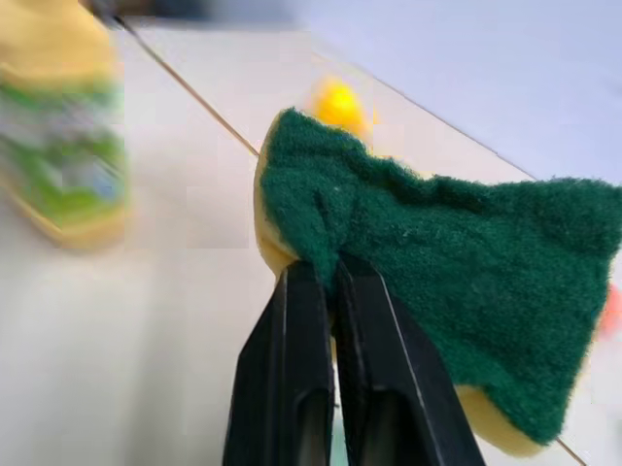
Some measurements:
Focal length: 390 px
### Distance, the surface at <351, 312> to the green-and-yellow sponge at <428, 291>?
approximately 4 centimetres

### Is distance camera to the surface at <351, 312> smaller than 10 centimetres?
yes

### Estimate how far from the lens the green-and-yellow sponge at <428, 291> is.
approximately 10 centimetres

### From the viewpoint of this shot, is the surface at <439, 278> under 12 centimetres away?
yes

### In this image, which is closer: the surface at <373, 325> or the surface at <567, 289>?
the surface at <373, 325>

